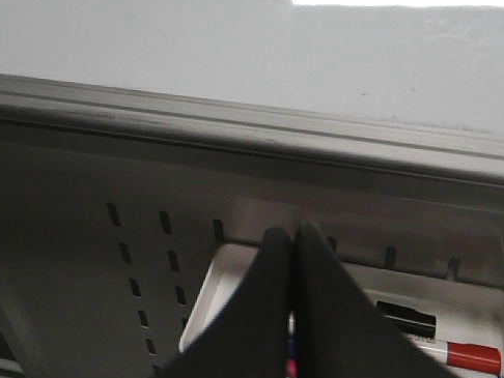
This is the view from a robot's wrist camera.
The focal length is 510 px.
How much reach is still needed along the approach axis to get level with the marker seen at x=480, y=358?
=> 14.3cm
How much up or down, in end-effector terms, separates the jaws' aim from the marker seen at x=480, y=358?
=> Down: 17.3cm
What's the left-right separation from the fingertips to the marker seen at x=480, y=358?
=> Right: 11.5cm
